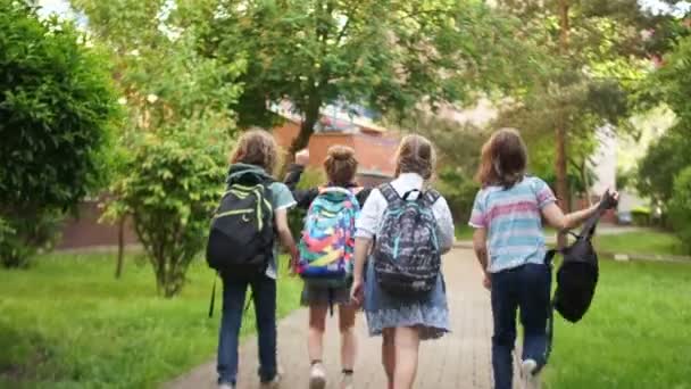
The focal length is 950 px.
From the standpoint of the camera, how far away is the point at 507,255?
565 cm

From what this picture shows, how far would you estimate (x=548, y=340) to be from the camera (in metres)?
5.81

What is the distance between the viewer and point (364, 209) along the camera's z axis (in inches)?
226

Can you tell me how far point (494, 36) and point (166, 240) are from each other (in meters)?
11.4

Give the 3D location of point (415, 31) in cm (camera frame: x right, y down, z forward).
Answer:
(153, -357, 2089)

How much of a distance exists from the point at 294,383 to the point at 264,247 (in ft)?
4.43

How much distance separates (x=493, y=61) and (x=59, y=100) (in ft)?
52.0

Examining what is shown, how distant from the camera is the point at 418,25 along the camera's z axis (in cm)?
2105

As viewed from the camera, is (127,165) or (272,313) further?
(127,165)

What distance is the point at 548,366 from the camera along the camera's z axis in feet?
25.7

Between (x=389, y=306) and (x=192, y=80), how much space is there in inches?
338

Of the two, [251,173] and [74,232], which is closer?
[251,173]

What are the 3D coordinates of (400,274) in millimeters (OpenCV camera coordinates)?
(314, 457, 5434)

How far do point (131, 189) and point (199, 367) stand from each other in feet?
15.9

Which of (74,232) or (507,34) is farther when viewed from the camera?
(74,232)

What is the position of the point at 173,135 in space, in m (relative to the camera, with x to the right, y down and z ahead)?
(-2.24, -0.76, 12.38)

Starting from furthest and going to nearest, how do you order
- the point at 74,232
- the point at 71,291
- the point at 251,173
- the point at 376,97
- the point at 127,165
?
the point at 74,232, the point at 376,97, the point at 71,291, the point at 127,165, the point at 251,173

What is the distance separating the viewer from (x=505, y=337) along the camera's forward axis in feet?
19.0

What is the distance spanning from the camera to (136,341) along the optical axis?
8.26 metres

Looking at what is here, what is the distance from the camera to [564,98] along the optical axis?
985 inches

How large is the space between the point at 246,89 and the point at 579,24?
1191 cm

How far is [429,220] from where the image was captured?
5523mm

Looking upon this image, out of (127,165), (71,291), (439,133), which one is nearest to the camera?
(127,165)
